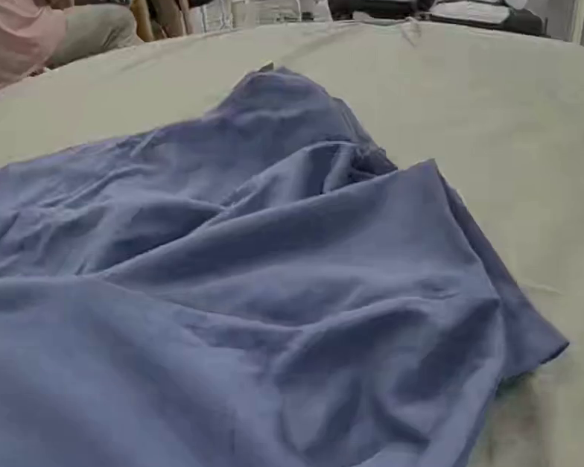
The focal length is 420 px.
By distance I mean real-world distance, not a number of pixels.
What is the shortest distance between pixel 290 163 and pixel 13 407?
185 mm

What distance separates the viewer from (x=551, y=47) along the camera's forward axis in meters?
0.67

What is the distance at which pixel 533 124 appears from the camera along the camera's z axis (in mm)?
343

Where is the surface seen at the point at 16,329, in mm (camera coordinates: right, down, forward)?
(-136, 36, 179)

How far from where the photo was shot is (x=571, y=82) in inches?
18.66

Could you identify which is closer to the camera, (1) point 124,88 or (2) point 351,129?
(2) point 351,129

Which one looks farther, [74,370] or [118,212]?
[118,212]

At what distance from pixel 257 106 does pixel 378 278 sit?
0.584 ft

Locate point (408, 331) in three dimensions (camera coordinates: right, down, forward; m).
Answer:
(0.041, 0.034, 0.143)

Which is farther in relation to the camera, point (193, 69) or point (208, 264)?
point (193, 69)

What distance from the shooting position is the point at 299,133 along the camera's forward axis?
0.28m

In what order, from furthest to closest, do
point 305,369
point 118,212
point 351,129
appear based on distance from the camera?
point 351,129
point 118,212
point 305,369

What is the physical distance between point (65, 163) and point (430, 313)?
32.7cm

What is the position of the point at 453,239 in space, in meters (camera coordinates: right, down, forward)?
(0.069, 0.001, 0.175)

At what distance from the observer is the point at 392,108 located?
0.38m

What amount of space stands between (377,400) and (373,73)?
1.398 feet

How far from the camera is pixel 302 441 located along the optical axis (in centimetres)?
12.9

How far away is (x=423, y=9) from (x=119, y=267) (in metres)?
3.77

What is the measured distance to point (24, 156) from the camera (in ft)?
1.40

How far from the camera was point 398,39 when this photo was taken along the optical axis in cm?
64.3

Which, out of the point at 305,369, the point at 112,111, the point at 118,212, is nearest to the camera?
the point at 305,369

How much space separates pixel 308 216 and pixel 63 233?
0.16 meters

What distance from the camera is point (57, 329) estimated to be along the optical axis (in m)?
0.17
